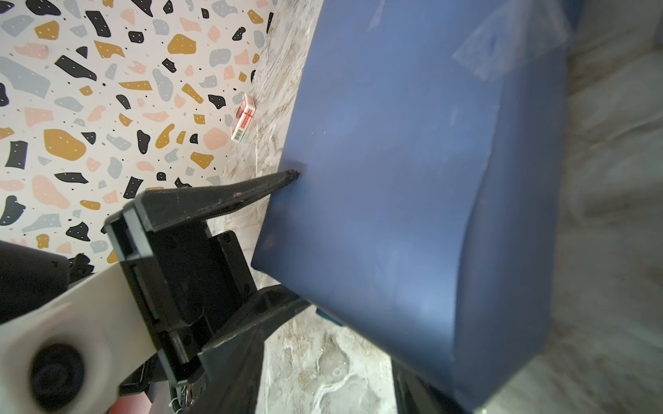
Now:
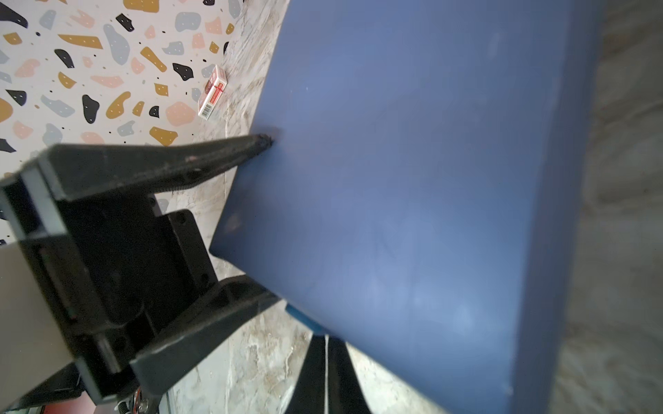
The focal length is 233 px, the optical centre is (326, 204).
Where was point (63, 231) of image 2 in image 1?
[151, 253]
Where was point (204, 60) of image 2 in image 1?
[234, 89]
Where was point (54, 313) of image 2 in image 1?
[144, 315]
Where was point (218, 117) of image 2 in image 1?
[249, 140]
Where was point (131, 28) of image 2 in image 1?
[173, 69]
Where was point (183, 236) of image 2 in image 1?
[229, 253]
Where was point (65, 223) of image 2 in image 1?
[152, 248]
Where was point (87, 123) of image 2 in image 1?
[141, 154]
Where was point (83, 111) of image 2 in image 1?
[137, 144]
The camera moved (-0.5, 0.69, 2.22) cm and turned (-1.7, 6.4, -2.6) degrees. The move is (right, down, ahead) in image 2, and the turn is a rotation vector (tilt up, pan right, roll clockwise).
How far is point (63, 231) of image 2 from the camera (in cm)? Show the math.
In image 1: (151, 253)
Lens distortion: small
Corrected for the turn = (151, 253) rotated by (1.7, -6.4, 2.6) degrees = (105, 241)
Parallax in x = 105 − 63 = 42 px
Pixels from centre = 105 − 326 = -221 px
Depth = (focal length × move right − pixels from centre × move ahead) / parallax = (233 × (-0.5) − (-221) × 2.22) / 42 = (-116.5 − (-490.62)) / 42 = 374.12 / 42 = 8.9 cm
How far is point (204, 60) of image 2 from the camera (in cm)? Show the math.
In image 1: (234, 89)
Lens distortion: small, but non-square pixels can throw off triangulation
Depth ≈ 57.1 cm
